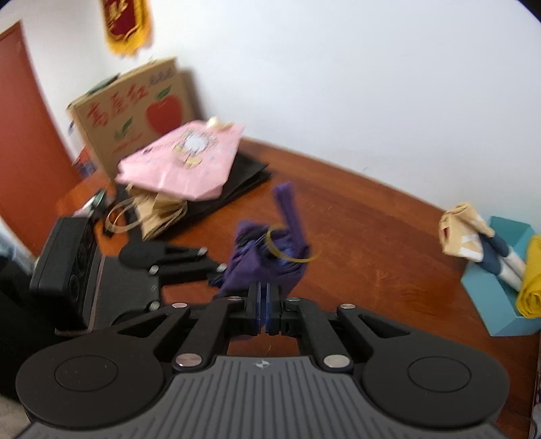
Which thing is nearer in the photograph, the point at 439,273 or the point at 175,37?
the point at 439,273

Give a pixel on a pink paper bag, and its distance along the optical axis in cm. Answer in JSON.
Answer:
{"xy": [183, 162], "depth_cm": 57.6}

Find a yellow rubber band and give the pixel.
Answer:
(287,247)

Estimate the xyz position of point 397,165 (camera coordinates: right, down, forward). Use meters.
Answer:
(0.325, -0.149, 0.524)

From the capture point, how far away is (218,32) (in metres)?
0.584

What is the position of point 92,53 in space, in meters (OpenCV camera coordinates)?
(-1.154, -1.198, 1.097)

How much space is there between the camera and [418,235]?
450 millimetres

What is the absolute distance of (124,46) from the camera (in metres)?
0.869

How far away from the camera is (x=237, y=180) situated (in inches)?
24.50

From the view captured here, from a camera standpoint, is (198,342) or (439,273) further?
(439,273)

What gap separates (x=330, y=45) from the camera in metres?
0.433

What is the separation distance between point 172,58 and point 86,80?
1.265 metres

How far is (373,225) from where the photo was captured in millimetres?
490

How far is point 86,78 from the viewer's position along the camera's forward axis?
4.182 feet

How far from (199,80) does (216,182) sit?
50.2 cm

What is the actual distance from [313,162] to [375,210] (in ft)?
0.784

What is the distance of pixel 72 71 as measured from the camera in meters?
1.239

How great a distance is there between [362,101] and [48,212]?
2459mm
